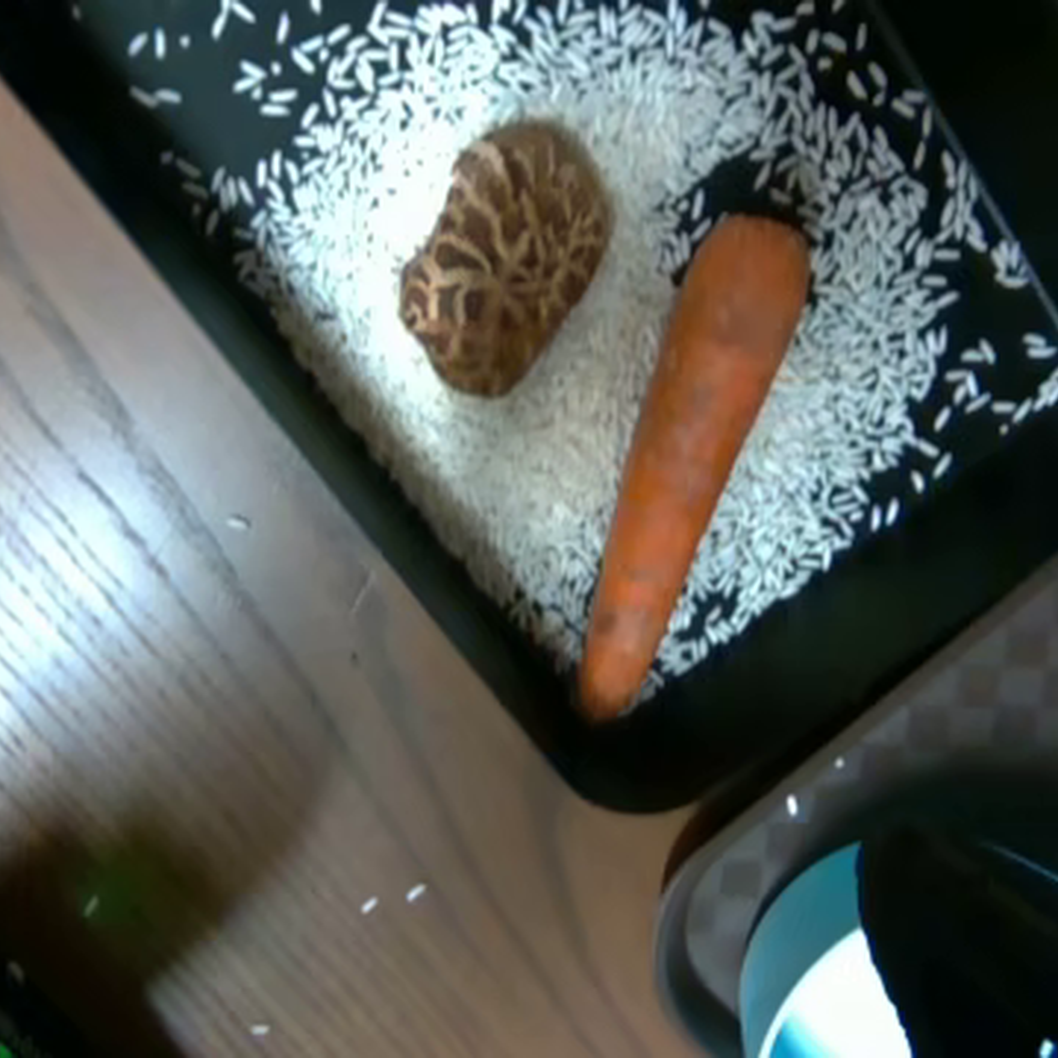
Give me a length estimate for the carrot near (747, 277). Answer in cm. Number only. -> 13.0
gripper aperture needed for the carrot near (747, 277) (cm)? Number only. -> 2.4
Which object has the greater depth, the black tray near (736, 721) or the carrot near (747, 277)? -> black tray
